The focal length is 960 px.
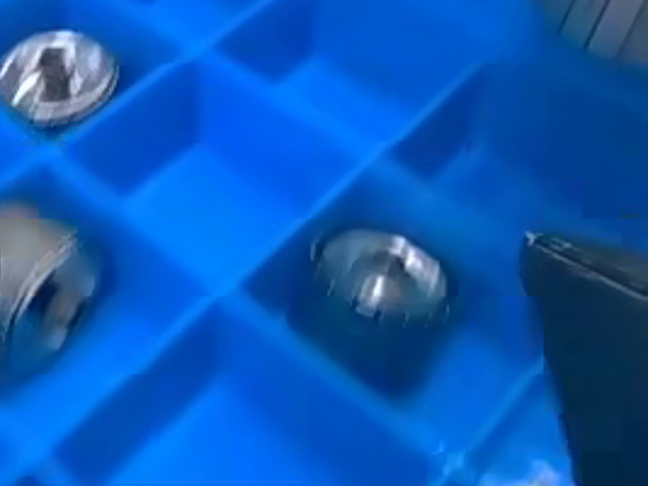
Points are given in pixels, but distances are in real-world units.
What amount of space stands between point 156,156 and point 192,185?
12 millimetres

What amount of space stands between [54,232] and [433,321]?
85 mm

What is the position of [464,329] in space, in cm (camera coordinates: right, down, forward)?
(3.1, 2.0, 22.8)

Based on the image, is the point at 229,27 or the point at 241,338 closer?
the point at 241,338

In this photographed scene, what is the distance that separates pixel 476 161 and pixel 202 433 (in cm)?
10.8

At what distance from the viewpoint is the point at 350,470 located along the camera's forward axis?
7.82 inches

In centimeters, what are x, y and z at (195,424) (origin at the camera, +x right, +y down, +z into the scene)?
(-2.8, 3.9, 20.7)

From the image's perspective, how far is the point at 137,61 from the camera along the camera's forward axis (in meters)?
0.259

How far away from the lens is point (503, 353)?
0.227 meters

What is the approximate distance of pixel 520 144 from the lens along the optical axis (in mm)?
258

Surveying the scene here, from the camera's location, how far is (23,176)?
0.215m

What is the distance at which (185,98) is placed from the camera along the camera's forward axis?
24.8cm

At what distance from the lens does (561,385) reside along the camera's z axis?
0.100 meters

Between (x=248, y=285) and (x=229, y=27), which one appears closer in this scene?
(x=248, y=285)

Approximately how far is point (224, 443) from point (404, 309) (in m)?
0.048

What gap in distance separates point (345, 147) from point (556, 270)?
134 millimetres

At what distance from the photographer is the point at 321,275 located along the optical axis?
0.210m

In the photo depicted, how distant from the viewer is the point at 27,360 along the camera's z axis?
209mm

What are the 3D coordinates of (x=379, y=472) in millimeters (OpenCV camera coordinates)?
(10, 45, 193)

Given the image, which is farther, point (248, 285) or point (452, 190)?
point (452, 190)

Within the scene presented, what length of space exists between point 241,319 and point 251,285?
0.43 inches
